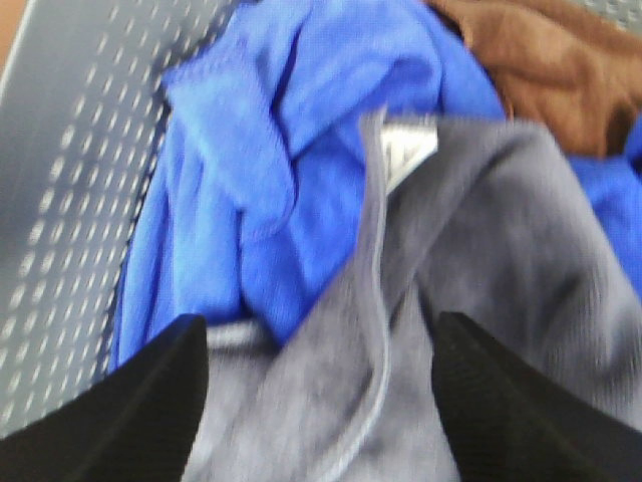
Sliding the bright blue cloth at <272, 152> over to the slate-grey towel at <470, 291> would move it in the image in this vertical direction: down.
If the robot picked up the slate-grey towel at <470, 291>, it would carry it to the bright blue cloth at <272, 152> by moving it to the left in the frame.
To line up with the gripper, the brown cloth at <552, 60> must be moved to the left in this image.
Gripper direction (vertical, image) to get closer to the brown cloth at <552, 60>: up.
